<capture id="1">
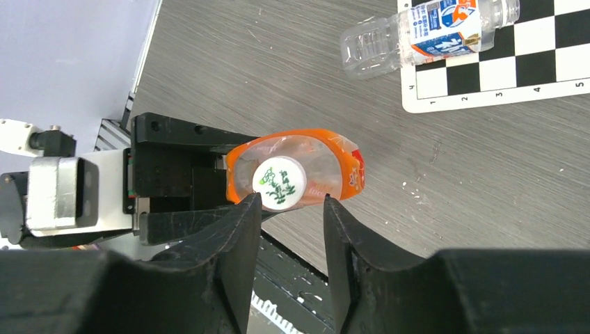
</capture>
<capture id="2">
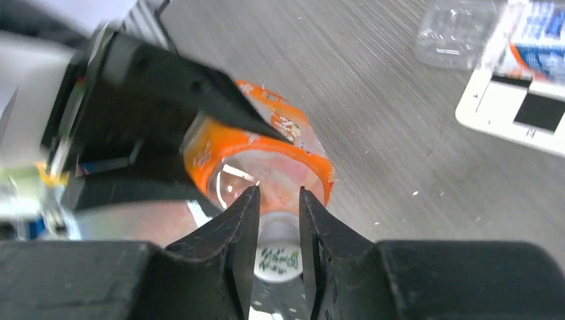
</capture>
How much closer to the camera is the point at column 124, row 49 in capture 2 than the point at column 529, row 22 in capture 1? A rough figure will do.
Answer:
0.22 m
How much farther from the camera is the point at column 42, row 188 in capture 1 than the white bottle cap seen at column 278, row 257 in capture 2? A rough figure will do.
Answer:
0.03 m
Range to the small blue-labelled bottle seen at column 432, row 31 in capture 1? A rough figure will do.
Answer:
approximately 0.33 m
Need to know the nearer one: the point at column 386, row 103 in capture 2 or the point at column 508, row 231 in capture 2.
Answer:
the point at column 508, row 231 in capture 2
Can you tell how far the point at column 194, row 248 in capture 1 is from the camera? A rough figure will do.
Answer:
approximately 0.08 m
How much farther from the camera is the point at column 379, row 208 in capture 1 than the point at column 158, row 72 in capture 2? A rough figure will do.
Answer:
0.30 m
